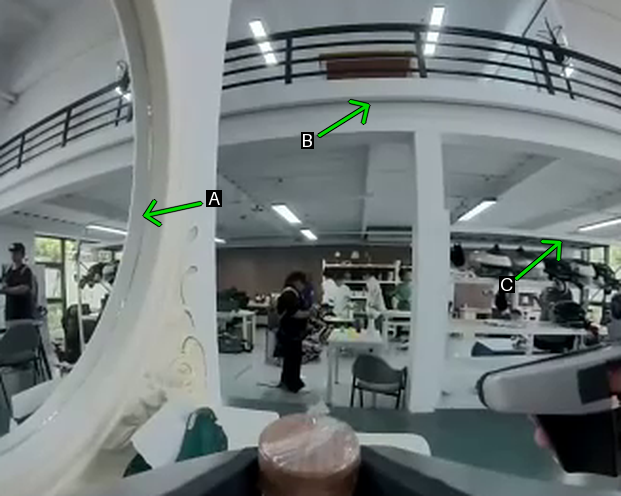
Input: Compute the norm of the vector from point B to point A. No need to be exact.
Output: About 2.3 m.
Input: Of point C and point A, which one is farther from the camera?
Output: Point C.
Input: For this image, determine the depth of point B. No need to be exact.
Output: About 2.3 m.
